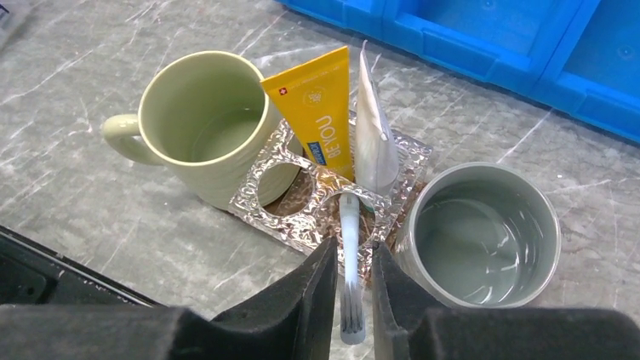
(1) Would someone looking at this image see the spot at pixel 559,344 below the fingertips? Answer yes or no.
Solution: Yes.
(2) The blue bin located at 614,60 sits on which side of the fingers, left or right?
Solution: Right, I think.
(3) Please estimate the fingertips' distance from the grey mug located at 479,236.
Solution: The grey mug located at 479,236 is 17.6 cm away.
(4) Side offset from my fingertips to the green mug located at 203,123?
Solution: Should be 13.3 cm to the left.
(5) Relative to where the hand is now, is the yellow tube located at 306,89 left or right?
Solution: Hmm, left.
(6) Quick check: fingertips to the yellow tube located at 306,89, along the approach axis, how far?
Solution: 8.6 cm more.
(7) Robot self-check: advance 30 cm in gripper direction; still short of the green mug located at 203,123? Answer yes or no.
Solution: no
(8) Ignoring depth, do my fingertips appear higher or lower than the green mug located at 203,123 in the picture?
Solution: In the picture, the fingertips appear lower than the green mug located at 203,123.
